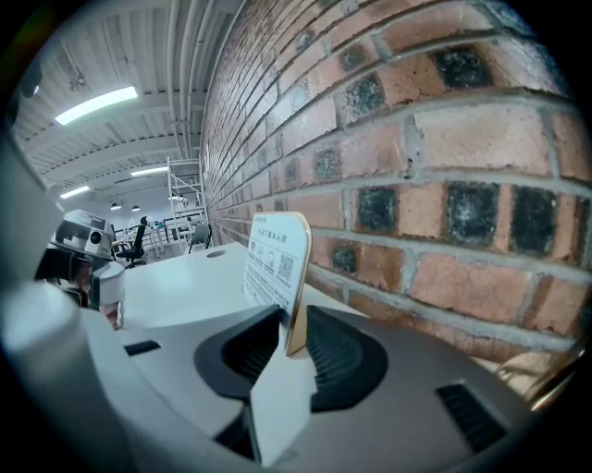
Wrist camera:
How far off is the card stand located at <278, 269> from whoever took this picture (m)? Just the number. 0.117
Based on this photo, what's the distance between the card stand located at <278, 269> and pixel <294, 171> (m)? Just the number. 0.163
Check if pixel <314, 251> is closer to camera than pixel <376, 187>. No.
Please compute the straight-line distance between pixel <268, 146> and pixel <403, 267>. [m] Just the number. 0.303
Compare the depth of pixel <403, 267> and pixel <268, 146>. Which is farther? pixel <268, 146>
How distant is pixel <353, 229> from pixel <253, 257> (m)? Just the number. 0.117
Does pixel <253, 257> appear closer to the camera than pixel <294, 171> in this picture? Yes.
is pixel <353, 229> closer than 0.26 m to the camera Yes.
